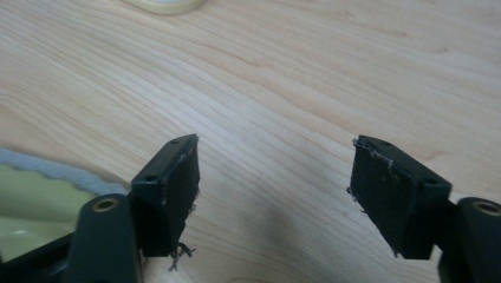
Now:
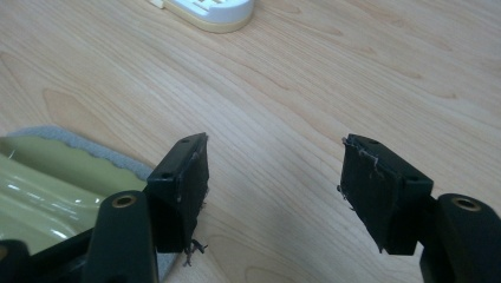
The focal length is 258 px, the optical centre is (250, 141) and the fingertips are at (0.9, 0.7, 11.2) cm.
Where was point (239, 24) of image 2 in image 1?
[195, 1]
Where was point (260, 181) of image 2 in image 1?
[236, 172]
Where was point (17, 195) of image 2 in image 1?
out of view
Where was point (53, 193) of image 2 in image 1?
out of view
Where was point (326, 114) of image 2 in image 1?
[305, 87]
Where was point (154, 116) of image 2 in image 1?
[103, 114]
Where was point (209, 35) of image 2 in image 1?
[163, 19]
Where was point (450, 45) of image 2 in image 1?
out of view
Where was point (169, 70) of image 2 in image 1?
[119, 61]
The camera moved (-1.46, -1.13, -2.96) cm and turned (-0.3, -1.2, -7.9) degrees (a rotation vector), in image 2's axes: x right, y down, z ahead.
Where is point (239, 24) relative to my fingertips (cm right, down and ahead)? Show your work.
Match in image 1: (195, 1)
Lens distortion: small
With the camera's turn undone = (195, 1) rotated by (0.3, 1.2, 7.9) degrees = (220, -6)
Shift in y = -6 − 24 = -30 px
Pixels from centre = -6 − 141 = -147 px
Depth = (focal length × move down − pixels from centre × move ahead) / shift = (258 × (-1.13) − (-147) × (-2.96)) / (-30) = (-291.54 − 435.12) / (-30) = -726.66 / (-30) = 24.2 cm
Right of the camera = (x − centre x) × depth / focal length = (239 − 250) × 24.2 / 258 = -1.0 cm
Down from the camera = (y − centre y) × depth / focal length = (24 − 141) × 24.2 / 258 = -11.0 cm
From the fingertips = (right, down, depth) − fingertips = (-1.0, -11.0, 24.2) − (0.9, 0.7, 11.2) = (-1.9, -11.7, 13.0) cm
Between the fingers? no
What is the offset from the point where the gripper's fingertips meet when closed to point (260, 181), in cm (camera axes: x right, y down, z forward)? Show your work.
Match in image 1: (236, 172)
Lens distortion: small
With the camera's turn undone = (236, 172) rotated by (0.3, 1.2, 7.9) degrees = (237, 169)
Shift in x = 237 − 260 = -23 px
Pixels from centre = 237 − 250 = -13 px
Depth = (focal length × move right − pixels from centre × move ahead) / shift = (258 × (-1.46) − (-13) × (-2.96)) / (-23) = (-376.68 − 38.48) / (-23) = -415.16 / (-23) = 18.1 cm
Right of the camera = (x − centre x) × depth / focal length = (260 − 250) × 18.1 / 258 = 0.7 cm
Down from the camera = (y − centre y) × depth / focal length = (181 − 141) × 18.1 / 258 = 2.8 cm
From the fingertips = (right, down, depth) − fingertips = (0.7, 2.8, 18.1) − (0.9, 0.7, 11.2) = (-0.2, 2.1, 6.9) cm
Between the fingers? no
